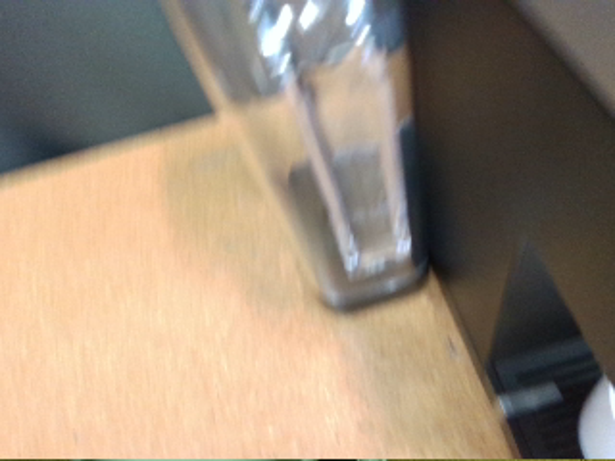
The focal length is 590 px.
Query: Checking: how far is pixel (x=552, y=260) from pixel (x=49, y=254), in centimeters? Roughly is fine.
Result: Looks like 40 centimeters.
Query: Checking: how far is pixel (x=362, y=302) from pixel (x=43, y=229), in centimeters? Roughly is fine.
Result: Looks like 27 centimeters.
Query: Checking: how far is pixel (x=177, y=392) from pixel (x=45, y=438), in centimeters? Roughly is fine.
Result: Looks like 9 centimeters.
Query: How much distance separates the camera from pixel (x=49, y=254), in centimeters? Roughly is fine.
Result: Roughly 46 centimeters.
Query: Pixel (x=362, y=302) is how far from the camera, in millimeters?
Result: 373 millimeters or so.
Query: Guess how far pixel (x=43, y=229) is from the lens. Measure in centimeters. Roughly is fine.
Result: About 47 centimeters from the camera.
